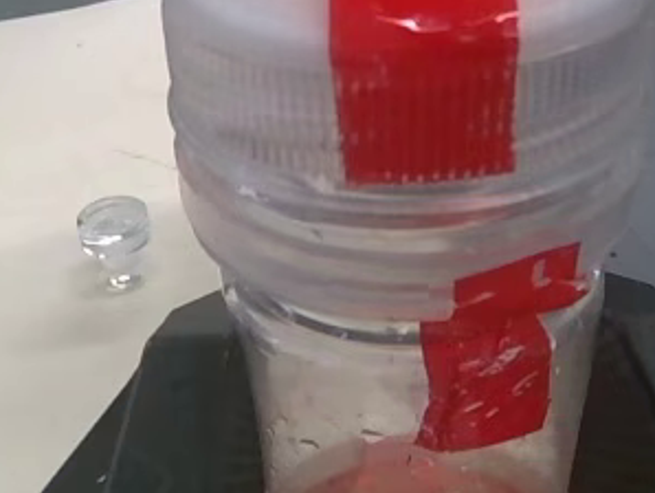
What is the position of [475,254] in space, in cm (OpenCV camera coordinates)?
(1.1, 0.1, 6.2)

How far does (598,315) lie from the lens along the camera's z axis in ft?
0.240

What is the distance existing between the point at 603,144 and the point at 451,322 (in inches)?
0.67

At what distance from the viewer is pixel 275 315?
7.1 centimetres

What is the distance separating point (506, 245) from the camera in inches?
2.44

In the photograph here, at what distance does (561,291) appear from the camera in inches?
2.60

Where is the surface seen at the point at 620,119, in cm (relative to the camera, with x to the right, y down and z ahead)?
(2.1, -0.9, 6.1)

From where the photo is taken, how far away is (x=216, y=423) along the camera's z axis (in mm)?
66

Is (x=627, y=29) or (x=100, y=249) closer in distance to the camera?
(x=627, y=29)

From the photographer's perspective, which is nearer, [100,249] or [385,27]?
[385,27]

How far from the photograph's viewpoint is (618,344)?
7.1cm

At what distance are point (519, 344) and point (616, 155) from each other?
0.016 meters

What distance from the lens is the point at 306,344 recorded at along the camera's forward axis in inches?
2.77

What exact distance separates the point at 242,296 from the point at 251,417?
1.2 centimetres

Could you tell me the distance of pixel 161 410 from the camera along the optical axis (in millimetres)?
67

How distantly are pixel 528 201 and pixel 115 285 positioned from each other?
302 millimetres

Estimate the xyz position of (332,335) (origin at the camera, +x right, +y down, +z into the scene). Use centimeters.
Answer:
(0.0, 0.7, 6.9)

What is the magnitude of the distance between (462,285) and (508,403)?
0.042ft

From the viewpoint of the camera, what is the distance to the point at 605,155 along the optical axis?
0.061 meters
